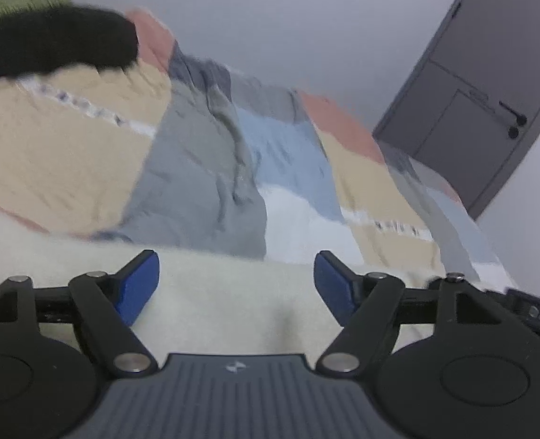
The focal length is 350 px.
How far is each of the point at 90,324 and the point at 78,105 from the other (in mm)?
429

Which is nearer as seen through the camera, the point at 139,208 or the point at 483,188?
the point at 139,208

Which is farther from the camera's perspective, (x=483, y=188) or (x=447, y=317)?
(x=483, y=188)

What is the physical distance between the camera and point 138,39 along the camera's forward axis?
0.541 metres

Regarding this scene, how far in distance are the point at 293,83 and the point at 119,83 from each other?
1418 millimetres

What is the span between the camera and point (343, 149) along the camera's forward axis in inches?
28.09

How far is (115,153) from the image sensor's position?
1.262 feet

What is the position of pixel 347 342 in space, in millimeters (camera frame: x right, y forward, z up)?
(17, 74, -27)

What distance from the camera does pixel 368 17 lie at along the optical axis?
158.8 centimetres

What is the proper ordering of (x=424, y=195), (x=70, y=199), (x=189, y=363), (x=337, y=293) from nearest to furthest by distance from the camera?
1. (x=189, y=363)
2. (x=337, y=293)
3. (x=70, y=199)
4. (x=424, y=195)

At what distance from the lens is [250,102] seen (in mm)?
683

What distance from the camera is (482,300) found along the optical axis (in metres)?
0.085

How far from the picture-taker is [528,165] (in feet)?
3.773

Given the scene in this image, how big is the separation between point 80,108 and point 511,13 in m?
1.893

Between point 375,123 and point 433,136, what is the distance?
47.1cm

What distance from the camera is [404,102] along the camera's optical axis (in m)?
1.871

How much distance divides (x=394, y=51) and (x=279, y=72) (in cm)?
67.4

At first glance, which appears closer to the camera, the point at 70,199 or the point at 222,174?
the point at 70,199

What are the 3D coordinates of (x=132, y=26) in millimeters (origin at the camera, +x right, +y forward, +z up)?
(-240, 523, 338)

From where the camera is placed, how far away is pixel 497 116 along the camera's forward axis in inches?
51.69

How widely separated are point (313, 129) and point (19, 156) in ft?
1.744

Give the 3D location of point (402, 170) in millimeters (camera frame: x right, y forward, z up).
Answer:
(339, 850, 118)

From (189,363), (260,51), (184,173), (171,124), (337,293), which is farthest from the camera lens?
(260,51)
